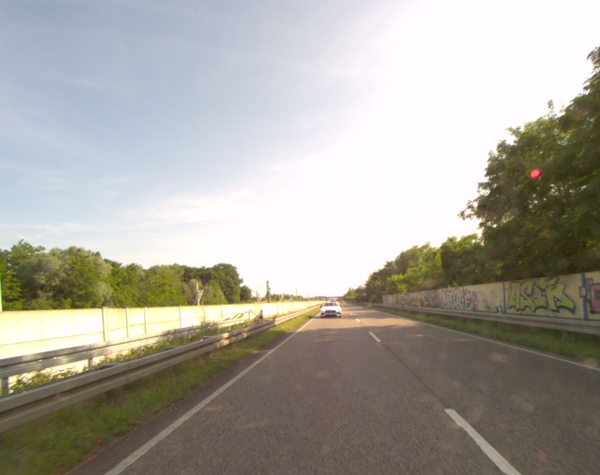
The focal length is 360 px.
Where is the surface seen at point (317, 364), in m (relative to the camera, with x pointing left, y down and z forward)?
(-0.48, 3.27, 8.82)

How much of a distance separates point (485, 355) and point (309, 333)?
32.0ft

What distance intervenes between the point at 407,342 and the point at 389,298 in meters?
45.2

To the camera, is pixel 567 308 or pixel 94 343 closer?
pixel 567 308

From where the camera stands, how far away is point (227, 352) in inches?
417

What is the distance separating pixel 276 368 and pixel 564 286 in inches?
443

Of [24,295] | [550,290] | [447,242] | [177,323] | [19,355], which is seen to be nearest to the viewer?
[19,355]

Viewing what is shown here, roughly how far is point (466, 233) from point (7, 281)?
65246 mm

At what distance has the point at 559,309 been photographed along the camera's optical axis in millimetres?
12516

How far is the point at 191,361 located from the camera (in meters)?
7.28

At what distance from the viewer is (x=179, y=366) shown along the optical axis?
6729mm

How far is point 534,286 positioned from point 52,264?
66159mm

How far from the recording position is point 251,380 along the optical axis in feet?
24.5

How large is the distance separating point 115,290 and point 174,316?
5049cm

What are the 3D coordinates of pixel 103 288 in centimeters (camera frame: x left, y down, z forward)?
(3523, 972, 6869)

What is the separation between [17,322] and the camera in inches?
466

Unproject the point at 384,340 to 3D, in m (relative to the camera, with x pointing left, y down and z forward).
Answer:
(-3.54, 4.21, 13.98)

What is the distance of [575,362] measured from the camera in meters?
7.12

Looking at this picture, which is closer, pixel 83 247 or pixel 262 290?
pixel 262 290

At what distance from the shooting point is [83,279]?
63520mm

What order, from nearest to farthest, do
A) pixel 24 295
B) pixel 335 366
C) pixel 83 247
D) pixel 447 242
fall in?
pixel 335 366 < pixel 447 242 < pixel 24 295 < pixel 83 247

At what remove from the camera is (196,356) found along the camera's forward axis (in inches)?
304

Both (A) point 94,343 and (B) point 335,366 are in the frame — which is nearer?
(B) point 335,366
